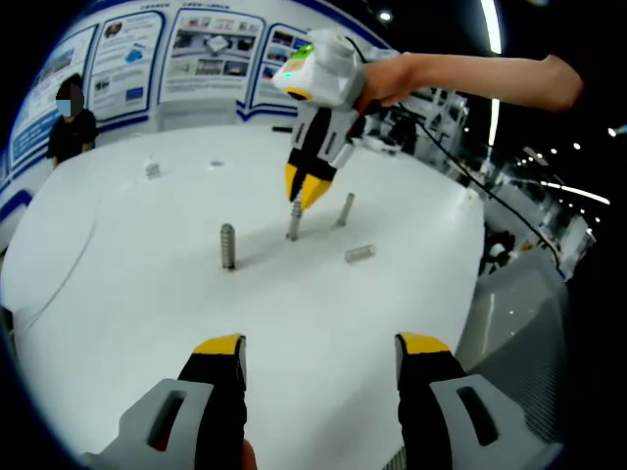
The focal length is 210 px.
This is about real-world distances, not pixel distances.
As the crow flies, the point at (467, 230) to the point at (410, 212) is 250 mm.
The image puts the point at (158, 284) at a depth of 175 mm.
Along the camera's viewing axis, the point at (322, 254) is 286 mm out.
